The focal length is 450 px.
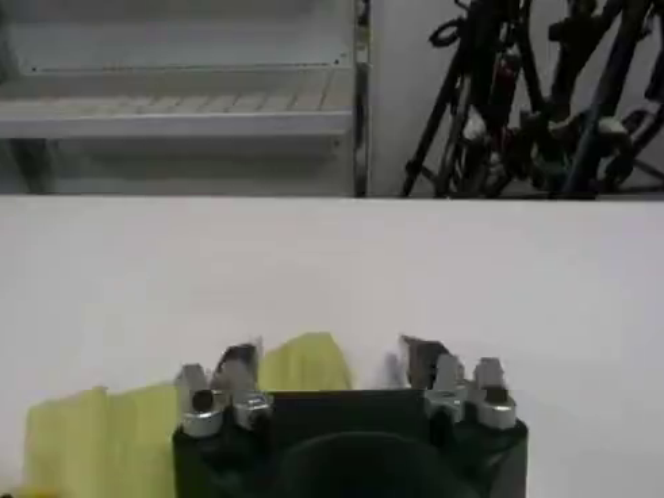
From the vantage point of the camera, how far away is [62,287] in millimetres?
285

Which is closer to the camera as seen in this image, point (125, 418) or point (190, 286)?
point (125, 418)

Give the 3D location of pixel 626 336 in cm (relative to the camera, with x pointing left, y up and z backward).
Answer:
(-15.6, -4.6, -23.7)

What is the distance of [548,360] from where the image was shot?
225 mm

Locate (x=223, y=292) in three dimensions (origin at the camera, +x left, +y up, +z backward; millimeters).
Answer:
(67, -27, -276)

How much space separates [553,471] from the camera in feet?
0.579

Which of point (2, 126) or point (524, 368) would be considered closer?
point (524, 368)

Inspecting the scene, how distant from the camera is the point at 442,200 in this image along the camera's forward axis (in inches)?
14.60

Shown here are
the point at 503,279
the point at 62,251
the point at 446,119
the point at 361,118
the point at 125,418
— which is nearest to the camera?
the point at 125,418

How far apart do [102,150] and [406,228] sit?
3.754 feet

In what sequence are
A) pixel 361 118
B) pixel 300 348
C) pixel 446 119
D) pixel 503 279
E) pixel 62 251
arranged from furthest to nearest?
pixel 446 119, pixel 361 118, pixel 62 251, pixel 503 279, pixel 300 348

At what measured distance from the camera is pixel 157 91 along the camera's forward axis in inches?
38.22

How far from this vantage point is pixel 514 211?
354 mm

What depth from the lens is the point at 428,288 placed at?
0.275m

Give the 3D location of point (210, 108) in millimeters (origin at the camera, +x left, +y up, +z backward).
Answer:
(230, 264, -845)

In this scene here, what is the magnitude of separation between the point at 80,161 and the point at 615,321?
1339mm

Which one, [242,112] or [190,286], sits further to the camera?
[242,112]

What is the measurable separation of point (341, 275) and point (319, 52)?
36.85 inches

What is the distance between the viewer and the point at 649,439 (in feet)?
0.614

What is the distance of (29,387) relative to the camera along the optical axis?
0.709 ft

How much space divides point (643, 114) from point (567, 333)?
0.982 metres

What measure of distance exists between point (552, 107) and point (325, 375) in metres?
0.844

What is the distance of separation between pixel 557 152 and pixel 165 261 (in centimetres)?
86.2
